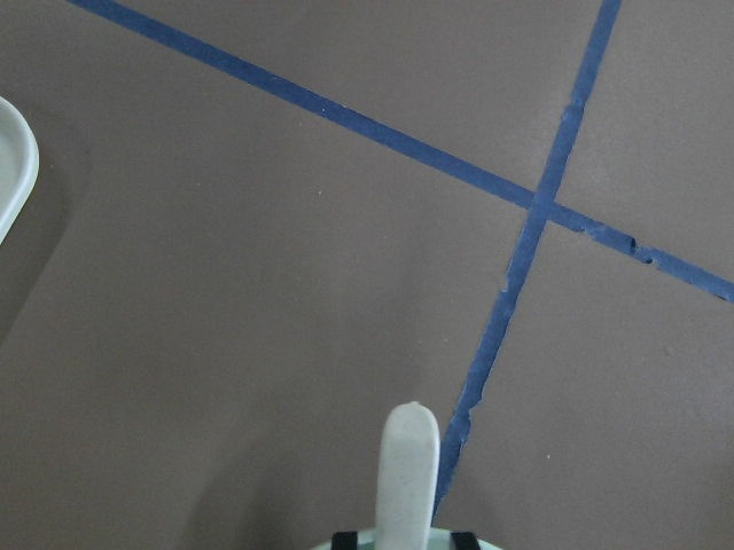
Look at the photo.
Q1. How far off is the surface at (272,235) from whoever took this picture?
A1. Around 241 millimeters.

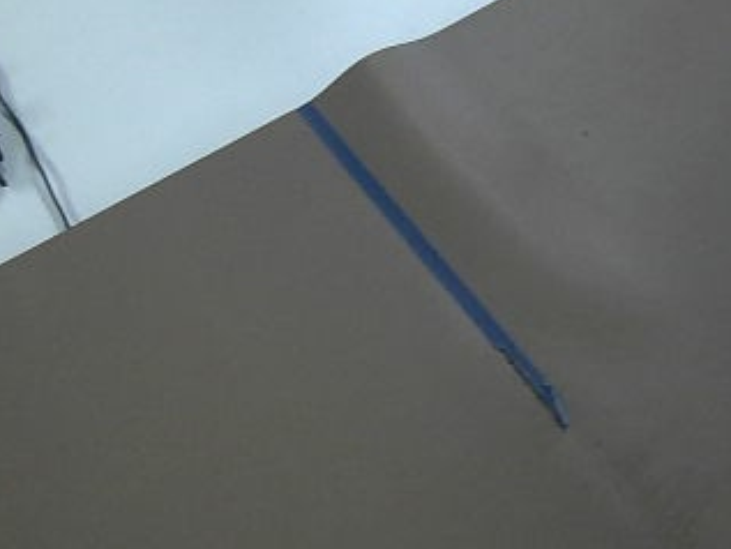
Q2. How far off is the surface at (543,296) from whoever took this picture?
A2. Around 560 millimeters.

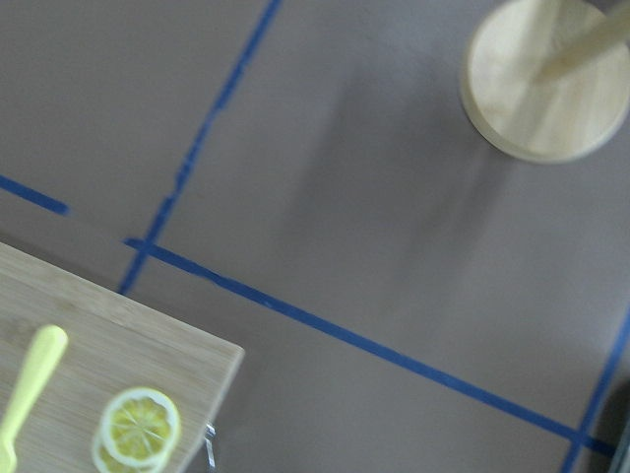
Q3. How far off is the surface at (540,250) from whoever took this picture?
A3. Around 388 millimeters.

